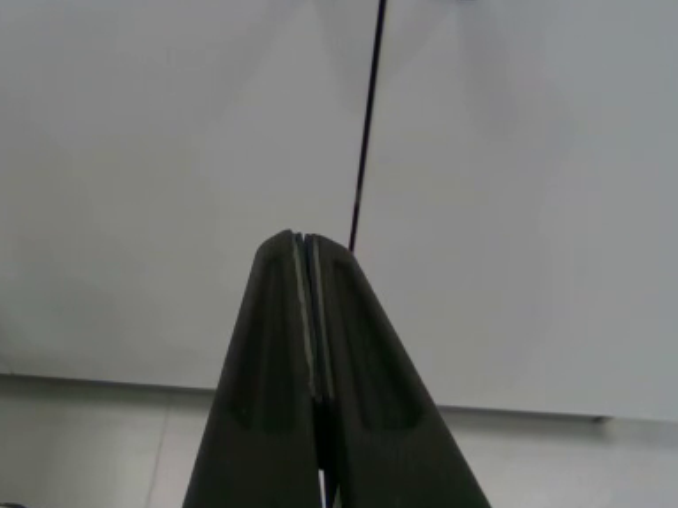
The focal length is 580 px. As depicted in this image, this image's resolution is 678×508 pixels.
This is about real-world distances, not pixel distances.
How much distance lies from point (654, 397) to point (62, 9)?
775 mm

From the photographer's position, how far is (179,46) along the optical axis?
365mm

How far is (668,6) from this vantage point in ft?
1.236

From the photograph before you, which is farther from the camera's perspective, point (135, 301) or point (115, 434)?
point (115, 434)

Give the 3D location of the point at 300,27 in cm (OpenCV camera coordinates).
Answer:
(-2.5, -14.1, 36.2)

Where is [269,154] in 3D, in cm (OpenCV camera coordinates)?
(-5.4, -7.6, 44.0)

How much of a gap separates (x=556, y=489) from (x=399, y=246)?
1.564 ft

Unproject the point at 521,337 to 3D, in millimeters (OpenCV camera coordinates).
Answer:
(189, 87, 639)

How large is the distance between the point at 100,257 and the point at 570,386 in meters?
0.571

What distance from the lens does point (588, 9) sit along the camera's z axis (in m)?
0.372

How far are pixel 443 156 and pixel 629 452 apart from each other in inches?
23.82

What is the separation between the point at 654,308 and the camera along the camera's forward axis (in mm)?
619

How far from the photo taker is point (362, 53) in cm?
37.9

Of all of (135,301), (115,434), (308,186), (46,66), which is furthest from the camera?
(115,434)

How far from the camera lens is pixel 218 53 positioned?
1.216 feet

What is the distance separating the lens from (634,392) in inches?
29.85

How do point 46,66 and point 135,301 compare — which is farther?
point 135,301

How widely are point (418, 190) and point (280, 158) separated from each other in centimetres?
11.4

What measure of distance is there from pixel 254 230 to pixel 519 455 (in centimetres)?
53.2

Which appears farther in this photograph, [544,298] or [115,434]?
[115,434]

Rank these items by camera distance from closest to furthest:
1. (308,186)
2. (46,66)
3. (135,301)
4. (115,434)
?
(46,66)
(308,186)
(135,301)
(115,434)

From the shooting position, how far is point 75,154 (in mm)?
429

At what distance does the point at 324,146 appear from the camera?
437mm
